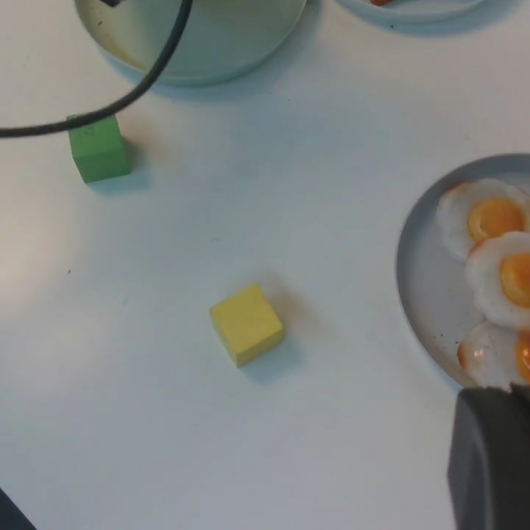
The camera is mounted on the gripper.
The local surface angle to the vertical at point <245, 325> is 84 deg.
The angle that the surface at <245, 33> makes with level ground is 4 deg.
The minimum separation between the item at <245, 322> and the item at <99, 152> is 0.135 m.
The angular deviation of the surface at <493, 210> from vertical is 81 deg.
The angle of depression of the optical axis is 67 deg.
